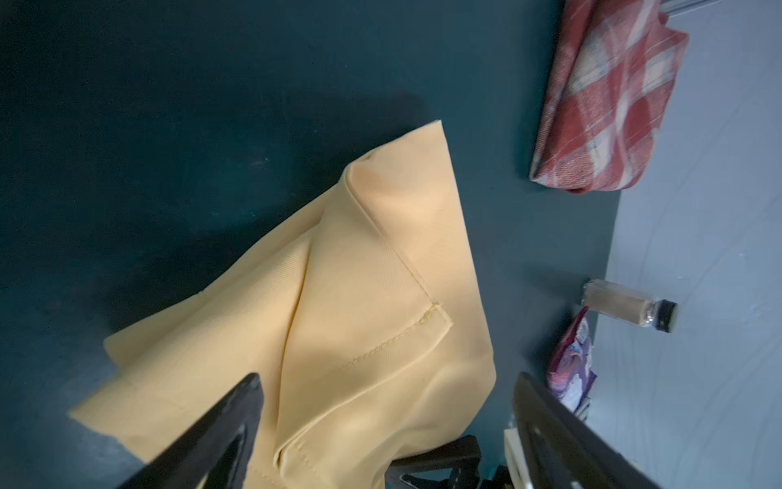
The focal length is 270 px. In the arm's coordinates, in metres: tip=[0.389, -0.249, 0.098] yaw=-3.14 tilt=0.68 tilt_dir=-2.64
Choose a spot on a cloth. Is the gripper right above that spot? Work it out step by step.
Cloth: at (346, 309)
Where the gripper would land: (316, 325)
Gap right in the image ~ 0.015 m
Gap up in the image ~ 0.006 m
Image right, in the arm's axes = (cos(yaw), sin(yaw)) = (cos(-3.14), sin(-3.14)) = (-1.000, -0.002)
Image up, in the arm's axes = (-sin(yaw), cos(yaw)) = (0.002, -1.000)
Move = gap right * image right + gap up * image up = 0.015 * (-1.000, -0.002) + 0.006 * (0.002, -1.000) = (-0.015, -0.006) m
New position = tip + move = (0.389, -0.249) + (-0.015, -0.006) = (0.374, -0.255) m
Distance to move = sqrt((-0.015)**2 + (-0.006)**2) = 0.016 m
Lined up (within 0.02 m)? 0.016 < 0.02, so yes
